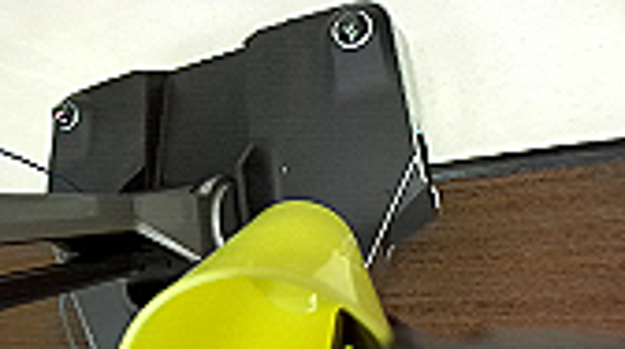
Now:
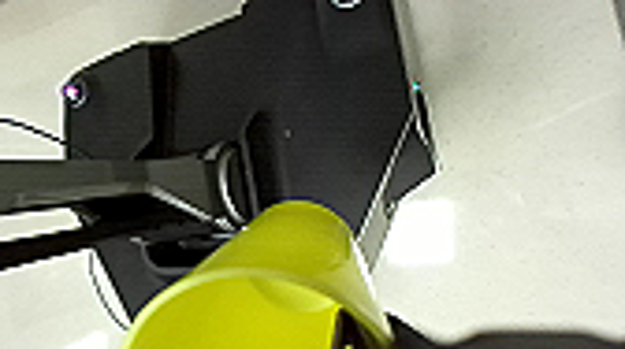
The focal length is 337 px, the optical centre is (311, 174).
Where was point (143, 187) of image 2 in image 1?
[129, 224]
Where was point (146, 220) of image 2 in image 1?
[130, 261]
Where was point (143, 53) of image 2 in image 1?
[140, 80]
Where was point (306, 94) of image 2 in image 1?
[306, 131]
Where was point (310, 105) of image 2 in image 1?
[310, 143]
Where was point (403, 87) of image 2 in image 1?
[407, 131]
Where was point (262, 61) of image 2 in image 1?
[262, 96]
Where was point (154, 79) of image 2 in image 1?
[149, 108]
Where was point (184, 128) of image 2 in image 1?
[176, 158]
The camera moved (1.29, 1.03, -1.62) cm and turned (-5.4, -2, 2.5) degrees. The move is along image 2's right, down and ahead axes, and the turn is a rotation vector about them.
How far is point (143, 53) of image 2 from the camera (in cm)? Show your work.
Same point in image 1: (140, 80)
Lens distortion: small
With the camera's turn undone = (140, 80) rotated by (5.4, 2, -2.5) degrees = (145, 54)
Shift in x = 145 - 143 = 2 px, too small to triangulate
Estimated depth ≈ 59.5 cm
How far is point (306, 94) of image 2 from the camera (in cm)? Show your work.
Same point in image 1: (306, 131)
Lens distortion: small
With the camera's turn undone = (306, 131) rotated by (5.4, 2, -2.5) degrees = (315, 98)
Shift in x = 315 - 306 = 9 px, too small to triangulate
Estimated depth ≈ 47.0 cm
